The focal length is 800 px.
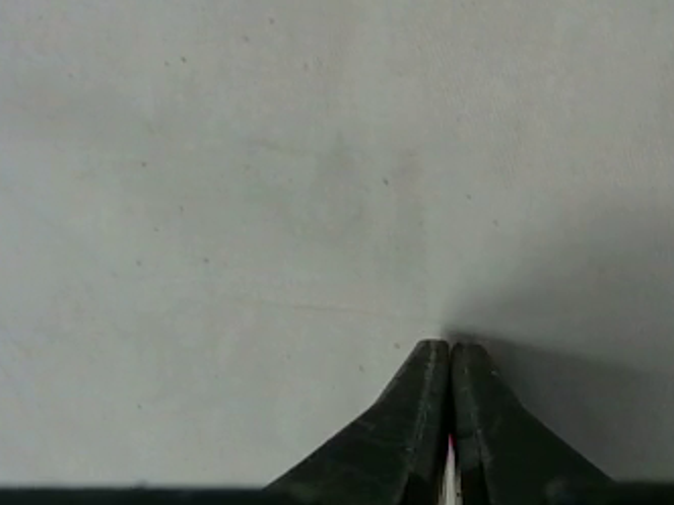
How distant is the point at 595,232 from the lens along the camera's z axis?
119 mm

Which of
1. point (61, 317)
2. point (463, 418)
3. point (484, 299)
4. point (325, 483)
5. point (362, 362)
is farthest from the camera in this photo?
point (61, 317)

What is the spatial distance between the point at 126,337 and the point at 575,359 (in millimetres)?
109

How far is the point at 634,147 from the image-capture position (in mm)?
112

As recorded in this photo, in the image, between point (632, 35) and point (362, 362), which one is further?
point (362, 362)

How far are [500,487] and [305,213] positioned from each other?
0.082 m

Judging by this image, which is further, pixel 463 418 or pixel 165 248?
pixel 165 248

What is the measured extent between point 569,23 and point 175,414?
0.424 feet

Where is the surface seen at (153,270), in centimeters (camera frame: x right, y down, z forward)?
(-3.9, 0.4, 18.1)

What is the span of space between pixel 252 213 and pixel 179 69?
3.0 cm

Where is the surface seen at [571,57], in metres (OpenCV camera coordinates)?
(0.034, -0.028, 0.113)

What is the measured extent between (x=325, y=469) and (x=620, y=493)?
58mm

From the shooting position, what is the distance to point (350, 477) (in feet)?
0.275

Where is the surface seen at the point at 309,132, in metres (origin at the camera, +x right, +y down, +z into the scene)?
(-0.005, -0.021, 0.144)

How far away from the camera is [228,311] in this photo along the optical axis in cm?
17.2

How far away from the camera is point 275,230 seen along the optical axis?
0.157 metres

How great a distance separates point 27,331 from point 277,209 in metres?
0.096

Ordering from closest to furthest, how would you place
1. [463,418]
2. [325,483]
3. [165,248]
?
[325,483] < [463,418] < [165,248]

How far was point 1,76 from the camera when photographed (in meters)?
0.189

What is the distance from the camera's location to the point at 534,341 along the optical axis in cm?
13.2

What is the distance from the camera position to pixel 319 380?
0.163 meters

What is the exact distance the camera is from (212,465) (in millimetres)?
192

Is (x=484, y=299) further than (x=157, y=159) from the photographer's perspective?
No
